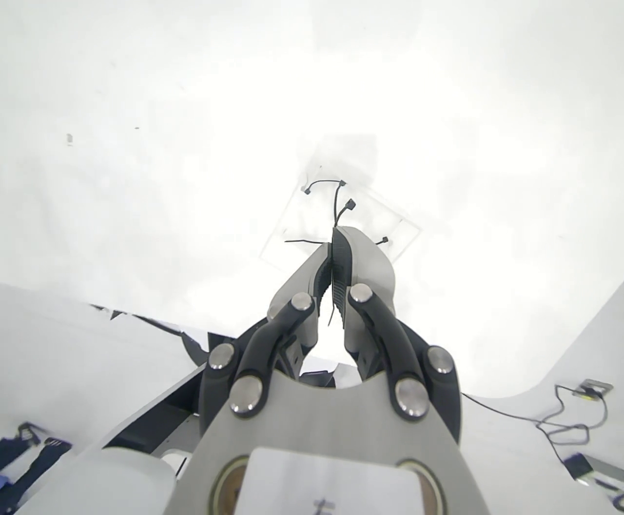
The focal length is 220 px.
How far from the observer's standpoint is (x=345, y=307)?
0.089 m

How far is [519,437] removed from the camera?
1.198 meters

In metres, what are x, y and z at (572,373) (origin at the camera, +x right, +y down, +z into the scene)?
(1.106, 0.606, 0.992)

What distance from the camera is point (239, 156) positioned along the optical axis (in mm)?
195

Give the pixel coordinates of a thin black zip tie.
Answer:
[336, 209]

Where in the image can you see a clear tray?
(390, 214)

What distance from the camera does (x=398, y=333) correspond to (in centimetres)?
7.3

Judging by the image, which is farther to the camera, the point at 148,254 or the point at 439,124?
the point at 148,254

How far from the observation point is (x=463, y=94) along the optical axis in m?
0.156

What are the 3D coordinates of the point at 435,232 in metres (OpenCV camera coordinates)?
(0.096, -0.008, 0.199)

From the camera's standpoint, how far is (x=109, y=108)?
0.635 ft

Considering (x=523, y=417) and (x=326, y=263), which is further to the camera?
(x=523, y=417)

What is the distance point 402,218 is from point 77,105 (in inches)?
12.34

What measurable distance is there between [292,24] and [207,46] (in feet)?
0.222

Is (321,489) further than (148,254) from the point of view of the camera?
No

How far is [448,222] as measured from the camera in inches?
7.61

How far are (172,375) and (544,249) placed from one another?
2.040 meters

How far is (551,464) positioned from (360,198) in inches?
83.45

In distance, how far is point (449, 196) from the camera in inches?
7.26
